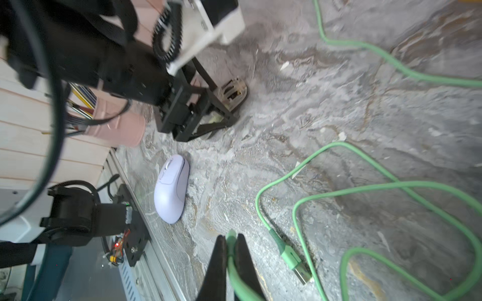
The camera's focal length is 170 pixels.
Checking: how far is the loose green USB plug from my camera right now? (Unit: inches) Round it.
6 inches.
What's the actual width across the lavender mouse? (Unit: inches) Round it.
2 inches.
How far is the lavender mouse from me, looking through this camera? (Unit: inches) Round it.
11 inches.
